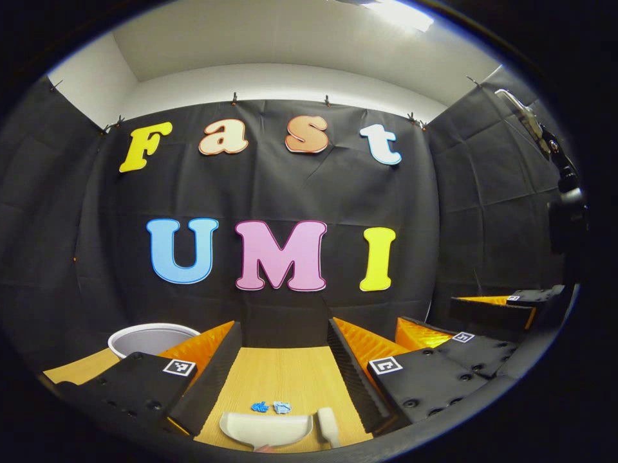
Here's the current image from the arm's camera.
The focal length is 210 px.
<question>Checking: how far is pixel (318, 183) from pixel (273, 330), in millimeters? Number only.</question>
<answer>677</answer>
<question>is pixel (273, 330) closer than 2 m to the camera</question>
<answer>Yes.</answer>
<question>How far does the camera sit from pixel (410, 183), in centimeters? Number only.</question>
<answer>86.5</answer>
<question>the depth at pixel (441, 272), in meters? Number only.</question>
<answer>0.806</answer>
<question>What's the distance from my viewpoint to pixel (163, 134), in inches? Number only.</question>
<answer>27.5</answer>
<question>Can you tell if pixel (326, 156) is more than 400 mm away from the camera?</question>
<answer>Yes.</answer>
